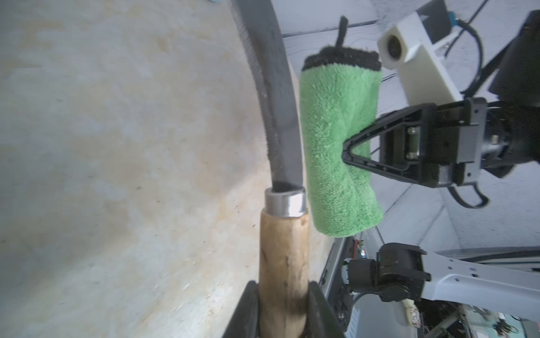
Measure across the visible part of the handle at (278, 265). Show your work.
True span ≈ 1.8 cm
Edges: (259, 265), (308, 266)
Span in pixels = √((308 - 259)² + (266 - 265)²) = 49 px
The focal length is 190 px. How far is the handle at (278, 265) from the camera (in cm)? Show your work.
Distance from the camera = focal length · true span / span in pixels = 190 · 1.8 / 49 = 7.0 cm
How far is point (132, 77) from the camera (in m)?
0.202
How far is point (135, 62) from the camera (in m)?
0.208
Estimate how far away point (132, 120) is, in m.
0.191
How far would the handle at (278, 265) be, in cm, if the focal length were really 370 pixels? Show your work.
Distance from the camera = focal length · true span / span in pixels = 370 · 1.8 / 49 = 13.6 cm
